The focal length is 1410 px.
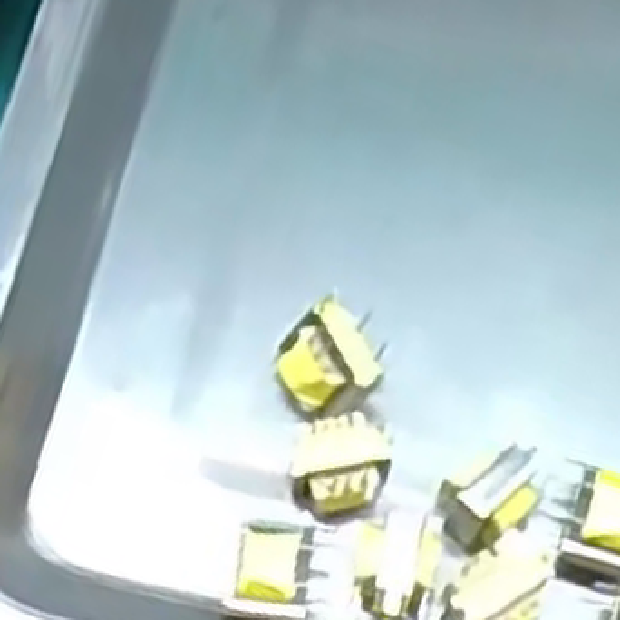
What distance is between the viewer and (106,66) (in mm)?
313

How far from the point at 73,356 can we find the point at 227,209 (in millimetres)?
48

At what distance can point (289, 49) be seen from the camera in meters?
0.333

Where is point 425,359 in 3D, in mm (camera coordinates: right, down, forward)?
(25, 11, 302)

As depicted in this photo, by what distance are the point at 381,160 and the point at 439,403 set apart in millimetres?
63

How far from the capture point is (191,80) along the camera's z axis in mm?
322

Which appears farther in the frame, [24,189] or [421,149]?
[421,149]

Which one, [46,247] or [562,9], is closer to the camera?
[46,247]

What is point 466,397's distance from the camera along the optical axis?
29.7cm

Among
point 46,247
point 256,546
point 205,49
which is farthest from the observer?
point 205,49

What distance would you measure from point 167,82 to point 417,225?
0.064 m

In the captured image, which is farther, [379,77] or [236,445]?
[379,77]

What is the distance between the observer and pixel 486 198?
0.326 m

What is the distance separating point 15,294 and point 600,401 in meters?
0.124

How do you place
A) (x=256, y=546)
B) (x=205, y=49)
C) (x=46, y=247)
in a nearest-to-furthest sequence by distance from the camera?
(x=256, y=546) < (x=46, y=247) < (x=205, y=49)

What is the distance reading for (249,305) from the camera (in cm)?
30.7

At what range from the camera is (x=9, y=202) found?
11.50 inches

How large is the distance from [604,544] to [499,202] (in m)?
0.092

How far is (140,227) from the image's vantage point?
307mm

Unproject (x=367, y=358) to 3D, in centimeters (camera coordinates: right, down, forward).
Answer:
(1.1, 1.0, 28.1)

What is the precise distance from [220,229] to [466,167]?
0.060 metres

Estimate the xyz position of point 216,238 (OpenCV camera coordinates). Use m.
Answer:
(-0.020, -0.015, 0.311)

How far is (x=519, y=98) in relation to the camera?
336mm
